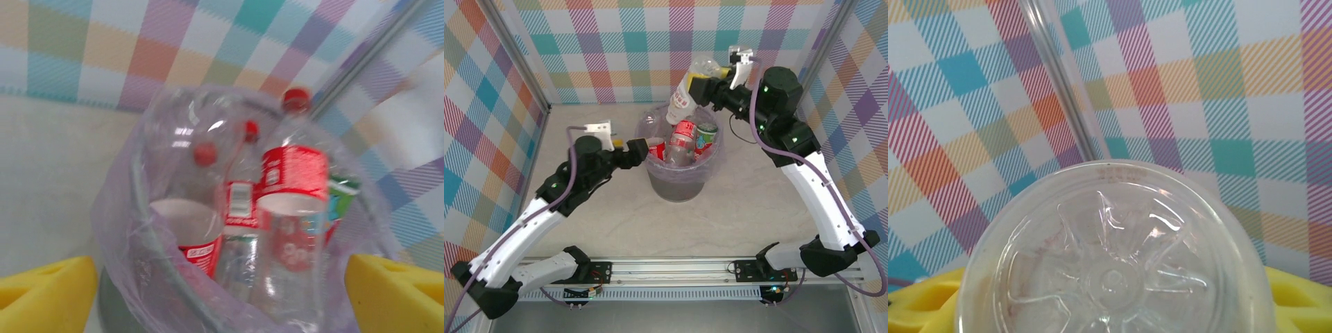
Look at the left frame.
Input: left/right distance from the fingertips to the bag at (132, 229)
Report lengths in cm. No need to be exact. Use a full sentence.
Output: To be in line with the bag at (132, 229), the fingertips should slide 5 cm left.
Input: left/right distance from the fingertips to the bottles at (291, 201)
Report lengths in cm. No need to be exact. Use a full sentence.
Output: To be in line with the bottles at (291, 201), the fingertips should slide 6 cm right.
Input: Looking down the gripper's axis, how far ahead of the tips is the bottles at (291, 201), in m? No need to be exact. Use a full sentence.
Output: The approach depth from the fingertips to the bottles at (291, 201) is about 0.13 m.
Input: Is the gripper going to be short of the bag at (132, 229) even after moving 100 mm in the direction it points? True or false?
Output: false
